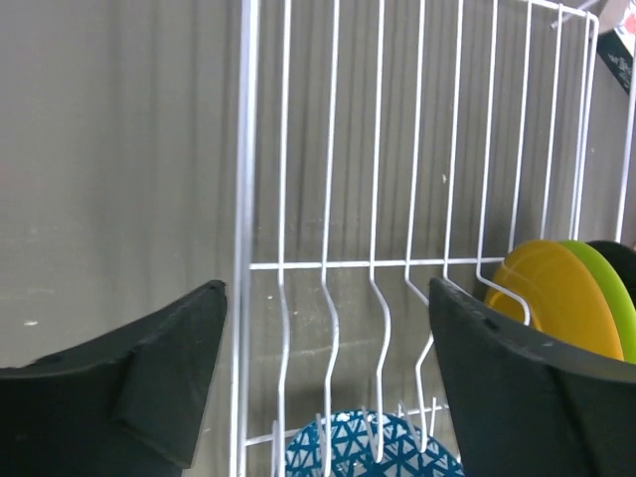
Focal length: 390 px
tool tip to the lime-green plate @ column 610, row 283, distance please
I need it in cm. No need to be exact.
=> 15
